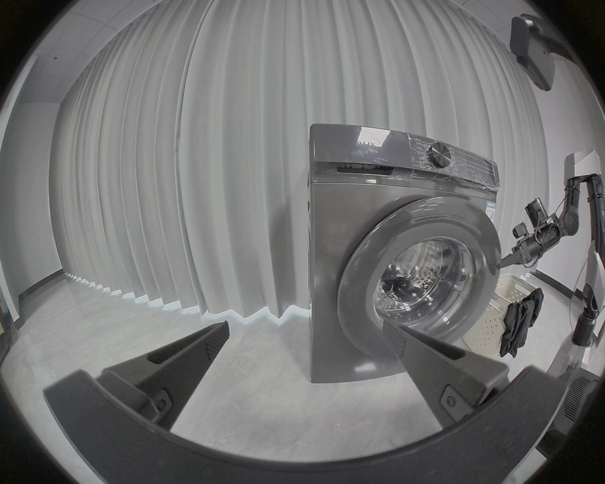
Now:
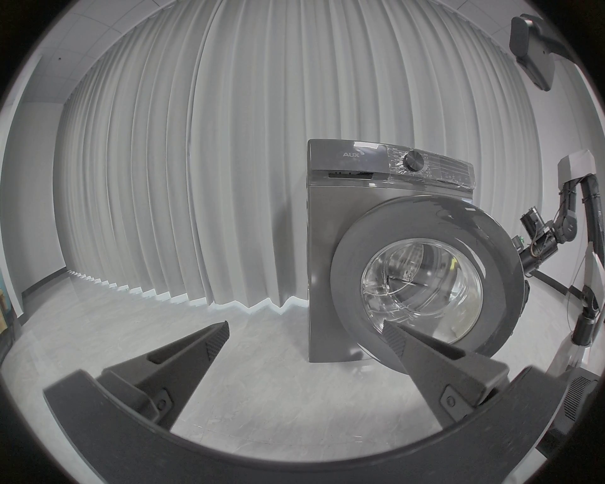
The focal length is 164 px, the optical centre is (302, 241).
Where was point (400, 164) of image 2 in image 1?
[424, 159]
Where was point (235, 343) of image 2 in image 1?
[229, 359]
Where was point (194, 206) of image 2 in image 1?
[183, 208]
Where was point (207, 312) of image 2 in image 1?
[200, 322]
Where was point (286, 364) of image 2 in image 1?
[285, 384]
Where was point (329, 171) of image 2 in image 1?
[337, 164]
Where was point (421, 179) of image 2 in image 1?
[448, 177]
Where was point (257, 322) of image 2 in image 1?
[253, 334]
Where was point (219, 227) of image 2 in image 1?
[211, 231]
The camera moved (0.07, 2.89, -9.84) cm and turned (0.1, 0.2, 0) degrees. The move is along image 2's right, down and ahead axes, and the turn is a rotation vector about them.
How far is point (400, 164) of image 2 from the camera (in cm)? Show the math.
Match in image 1: (424, 159)
Lens distortion: too large to triangulate
Depth by eye ≈ 38.8 cm
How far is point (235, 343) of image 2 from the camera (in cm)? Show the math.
Match in image 1: (229, 359)
Lens distortion: too large to triangulate
Depth by eye ≈ 73.1 cm
